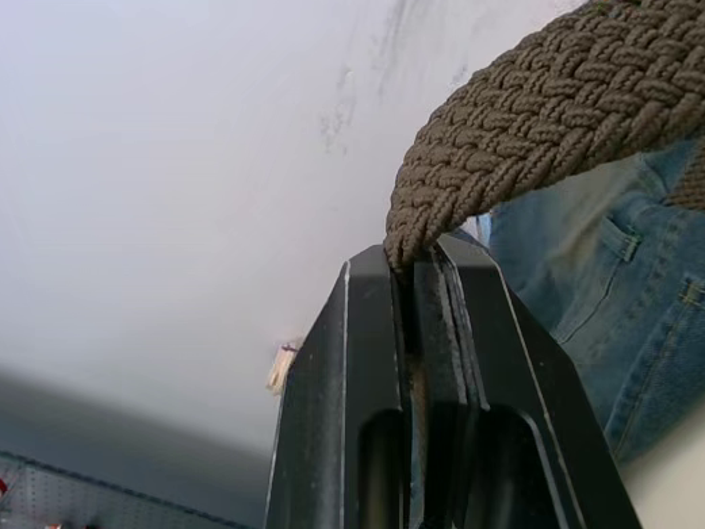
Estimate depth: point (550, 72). Its depth is about 0.073 m.
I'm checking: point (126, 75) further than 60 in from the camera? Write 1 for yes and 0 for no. 0
